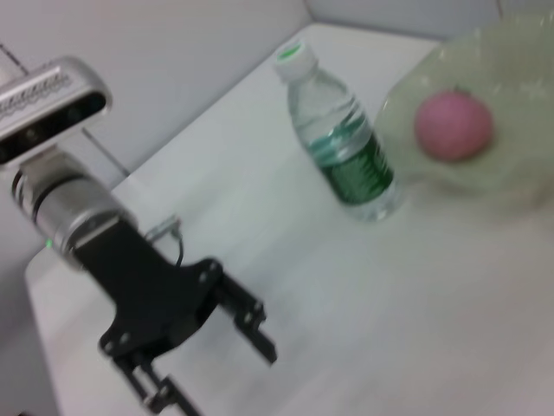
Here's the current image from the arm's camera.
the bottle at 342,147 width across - 5.7cm
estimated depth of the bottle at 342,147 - 42.8cm
